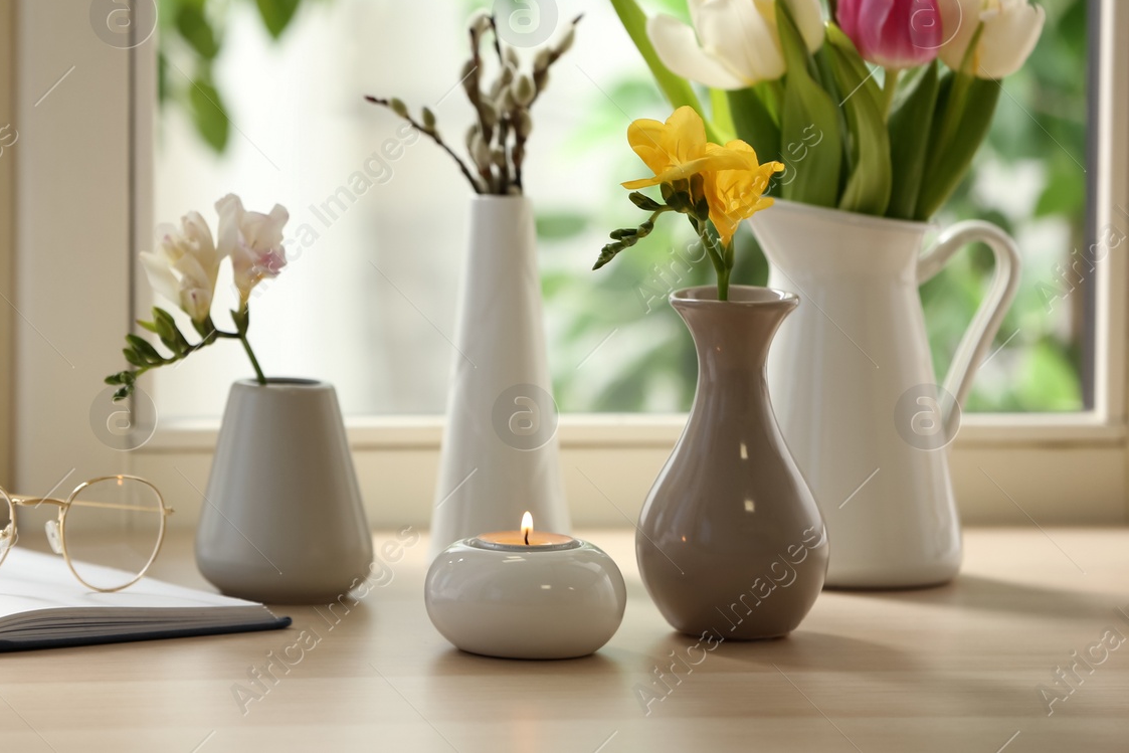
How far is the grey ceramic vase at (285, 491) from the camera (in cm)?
191.0
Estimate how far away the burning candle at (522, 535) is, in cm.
184.1
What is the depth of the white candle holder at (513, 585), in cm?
181.7
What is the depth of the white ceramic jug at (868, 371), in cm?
194.9
